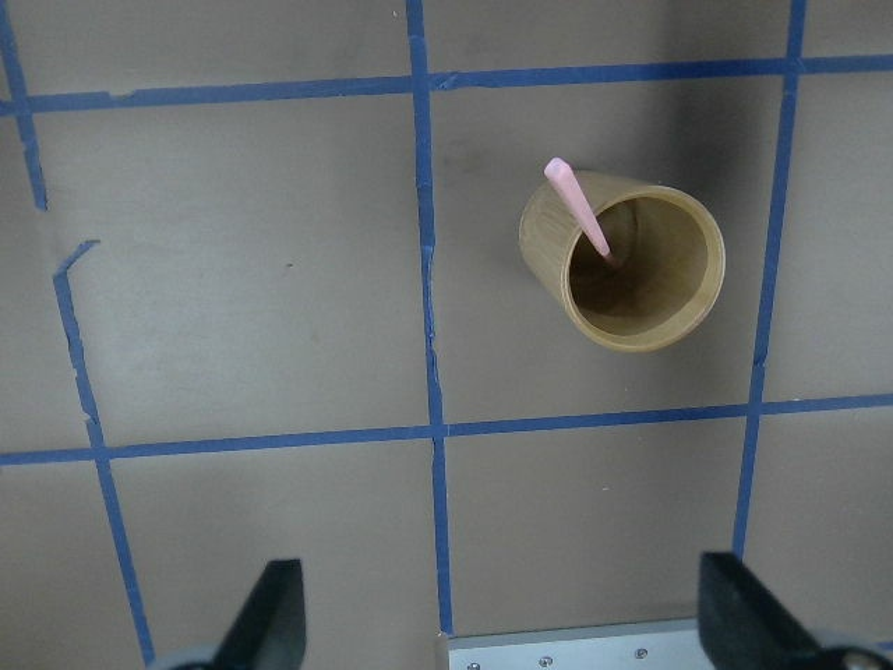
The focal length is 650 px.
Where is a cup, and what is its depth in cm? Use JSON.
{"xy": [639, 303], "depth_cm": 37.0}
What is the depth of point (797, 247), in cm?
44.4
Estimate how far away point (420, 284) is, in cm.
44.0
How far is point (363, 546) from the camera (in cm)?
50.4
